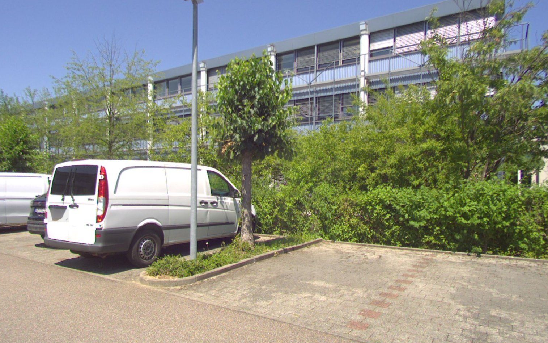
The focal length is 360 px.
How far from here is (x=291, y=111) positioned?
6.94 meters

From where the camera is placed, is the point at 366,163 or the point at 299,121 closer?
the point at 299,121

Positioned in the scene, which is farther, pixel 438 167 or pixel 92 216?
pixel 438 167

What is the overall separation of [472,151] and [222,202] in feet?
18.7

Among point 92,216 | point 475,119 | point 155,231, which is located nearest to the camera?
point 92,216

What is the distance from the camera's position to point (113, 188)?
18.7 feet

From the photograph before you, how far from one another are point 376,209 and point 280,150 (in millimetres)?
2812

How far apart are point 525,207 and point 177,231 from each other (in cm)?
660

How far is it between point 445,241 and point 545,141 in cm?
392

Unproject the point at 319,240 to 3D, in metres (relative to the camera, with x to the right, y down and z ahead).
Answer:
(1.08, 1.63, 8.83)

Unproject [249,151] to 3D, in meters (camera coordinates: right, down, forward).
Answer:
(-0.50, -0.38, 7.08)

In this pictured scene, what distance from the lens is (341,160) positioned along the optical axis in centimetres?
1090

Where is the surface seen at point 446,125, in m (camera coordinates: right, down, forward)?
(4.17, -1.07, 9.12)

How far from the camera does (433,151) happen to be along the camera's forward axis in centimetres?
959

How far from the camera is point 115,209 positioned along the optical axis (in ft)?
18.6

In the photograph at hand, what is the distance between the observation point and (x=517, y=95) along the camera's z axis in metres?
7.76

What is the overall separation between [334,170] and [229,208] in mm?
3984

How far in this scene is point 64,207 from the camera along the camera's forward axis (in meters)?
5.96

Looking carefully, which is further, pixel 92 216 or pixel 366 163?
pixel 366 163

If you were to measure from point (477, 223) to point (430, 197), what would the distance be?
97 cm

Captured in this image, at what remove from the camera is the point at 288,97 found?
688cm

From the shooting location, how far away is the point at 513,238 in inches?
301

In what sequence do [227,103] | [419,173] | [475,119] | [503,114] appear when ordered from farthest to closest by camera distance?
[419,173], [503,114], [475,119], [227,103]
